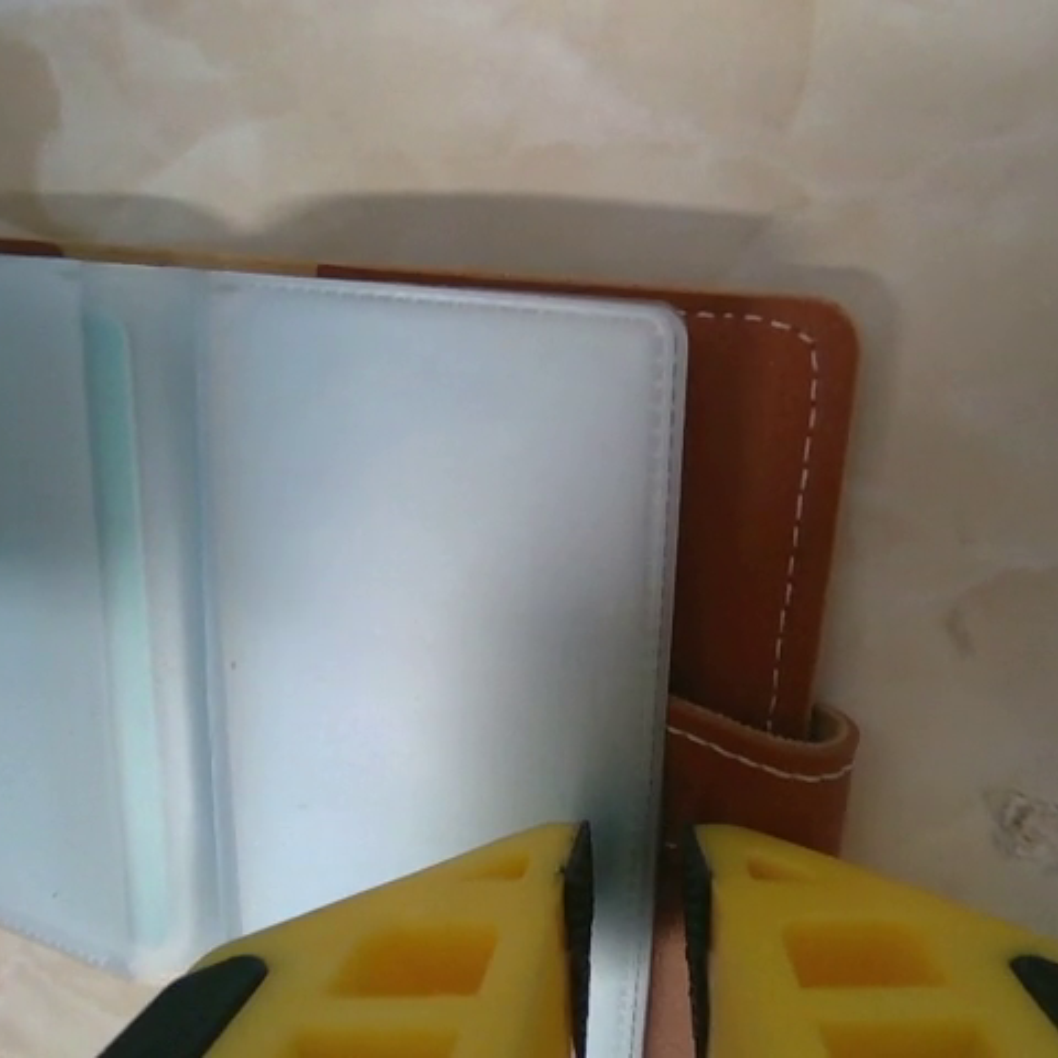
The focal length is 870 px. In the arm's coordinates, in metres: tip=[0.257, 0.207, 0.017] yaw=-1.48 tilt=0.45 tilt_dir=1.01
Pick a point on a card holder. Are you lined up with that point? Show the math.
Card holder: at (305, 556)
Going straight down, the gripper lands at: (641, 866)
Error right in the picture ≈ -0.036 m
Error up in the picture ≈ 0.032 m
Picture right, in the arm's axes = (cos(yaw), sin(yaw)) = (cos(-1.48), sin(-1.48)) = (0.091, -0.996)
Picture up, in the arm's axes = (-sin(yaw), cos(yaw)) = (0.996, 0.091)
Move = error right × picture right + error up × picture up = -0.036 × (0.091, -0.996) + 0.032 × (0.996, 0.091) = (0.029, 0.039) m
Goal = tip + move = (0.257, 0.207) + (0.029, 0.039) = (0.286, 0.246) m
Length of the move = √(0.029² + 0.039²) = 0.049 m
Lined up (within 0.02 m)? 0.049 ≥ 0.02, so no
